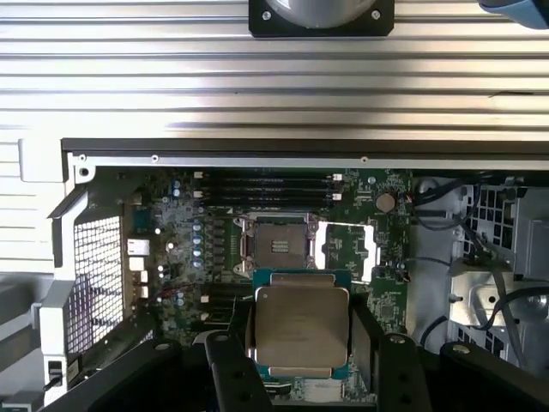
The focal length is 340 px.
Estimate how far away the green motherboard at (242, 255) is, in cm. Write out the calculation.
Real span ≈ 28.7 cm
Edge pixels: (150, 257), (407, 254)
Span in pixels = sqrt((407 - 150)^2 + (257 - 254)^2) = 257 px
Depth = focal length * real span / span in pixels = 340 * 28.7 / 257 = 38.0 cm
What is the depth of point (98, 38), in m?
0.39
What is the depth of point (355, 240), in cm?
37.5
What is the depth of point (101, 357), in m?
0.30
